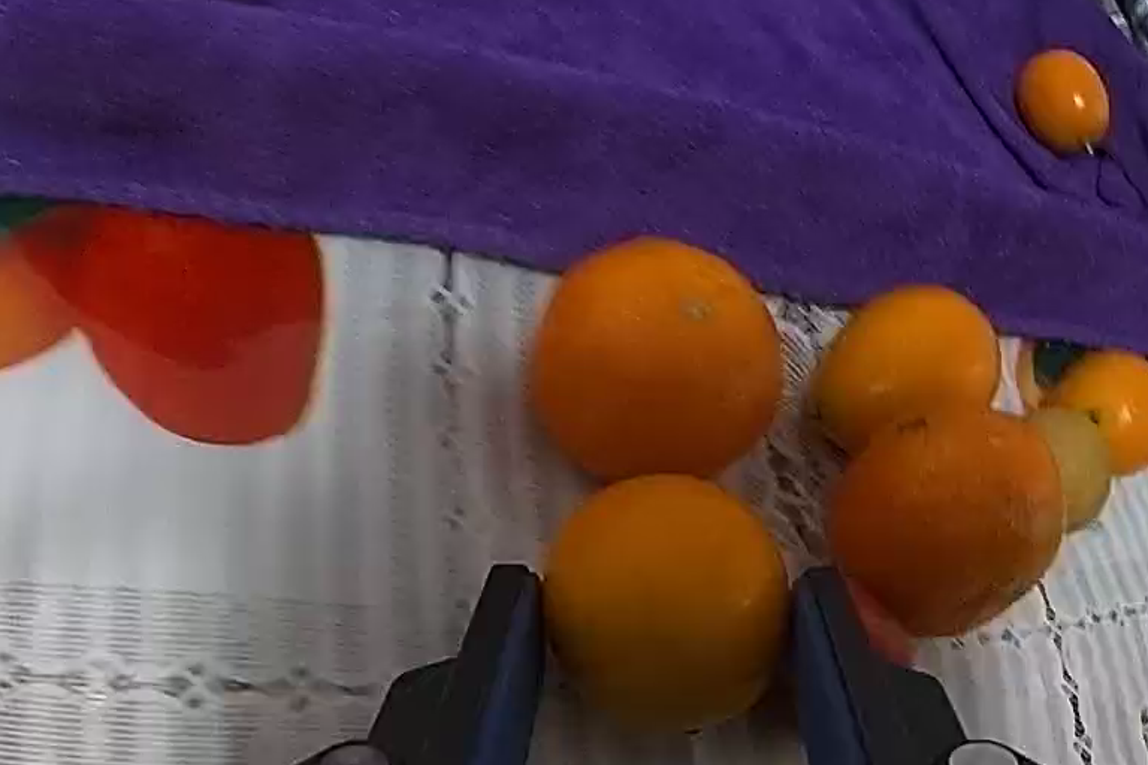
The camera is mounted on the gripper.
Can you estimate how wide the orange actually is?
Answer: 3 centimetres
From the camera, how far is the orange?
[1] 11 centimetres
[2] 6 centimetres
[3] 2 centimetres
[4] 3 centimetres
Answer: 1
